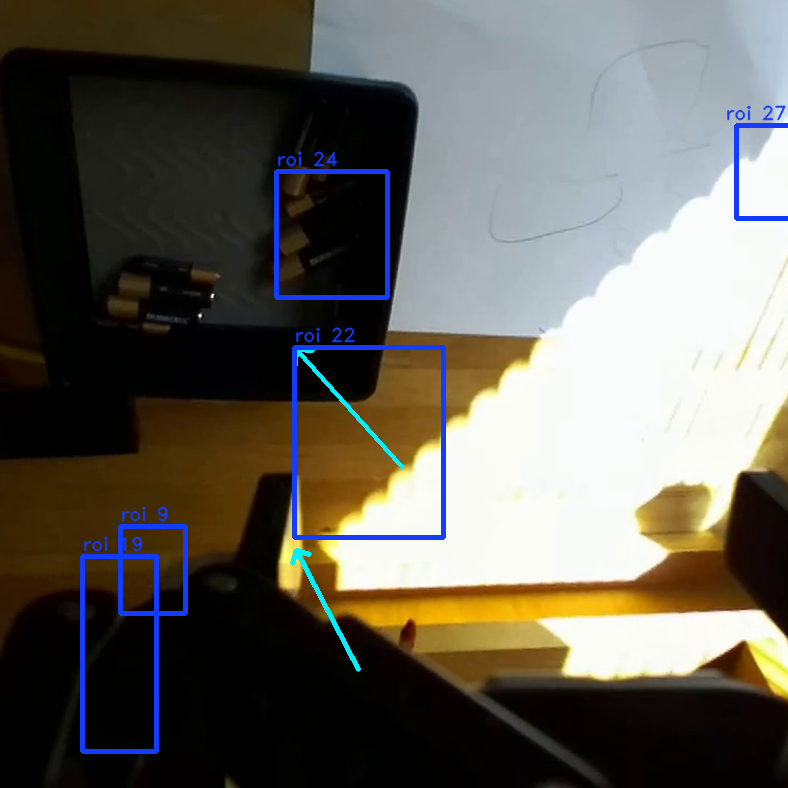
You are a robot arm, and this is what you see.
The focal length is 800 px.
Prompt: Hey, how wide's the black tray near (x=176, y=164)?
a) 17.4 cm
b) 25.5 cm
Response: a)

